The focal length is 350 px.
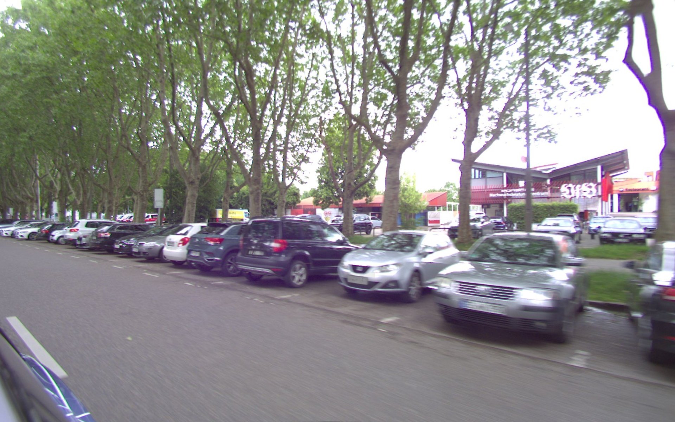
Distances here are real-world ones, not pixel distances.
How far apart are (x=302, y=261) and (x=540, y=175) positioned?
113 feet

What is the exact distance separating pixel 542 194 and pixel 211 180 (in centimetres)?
3395

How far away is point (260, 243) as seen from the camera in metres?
8.27

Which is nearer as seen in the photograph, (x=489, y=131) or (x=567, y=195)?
(x=489, y=131)

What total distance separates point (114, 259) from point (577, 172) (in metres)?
39.7

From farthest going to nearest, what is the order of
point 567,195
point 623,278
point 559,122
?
point 567,195 → point 559,122 → point 623,278

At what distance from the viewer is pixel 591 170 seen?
3514 cm

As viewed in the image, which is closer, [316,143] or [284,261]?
[284,261]

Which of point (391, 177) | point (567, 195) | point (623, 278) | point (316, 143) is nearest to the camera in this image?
point (623, 278)

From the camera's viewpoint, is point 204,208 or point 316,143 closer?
point 316,143

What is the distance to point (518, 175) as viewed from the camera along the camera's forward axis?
3790cm

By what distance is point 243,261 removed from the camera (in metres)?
8.33

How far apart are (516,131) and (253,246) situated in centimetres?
1887

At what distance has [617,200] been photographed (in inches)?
1843

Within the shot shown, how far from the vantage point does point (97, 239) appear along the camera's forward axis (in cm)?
1613

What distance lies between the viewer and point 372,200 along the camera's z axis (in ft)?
160

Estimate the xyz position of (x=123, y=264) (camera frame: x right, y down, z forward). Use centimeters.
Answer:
(-755, 195, 1273)

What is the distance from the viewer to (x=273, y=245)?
8.10 meters

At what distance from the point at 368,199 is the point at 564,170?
75.9 ft

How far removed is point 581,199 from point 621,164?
8.38 m

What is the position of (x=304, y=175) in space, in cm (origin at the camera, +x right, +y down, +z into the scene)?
(-271, -322, 3416)

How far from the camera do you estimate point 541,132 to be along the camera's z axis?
770 inches

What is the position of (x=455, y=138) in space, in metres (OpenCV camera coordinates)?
(8.70, -4.90, 24.85)
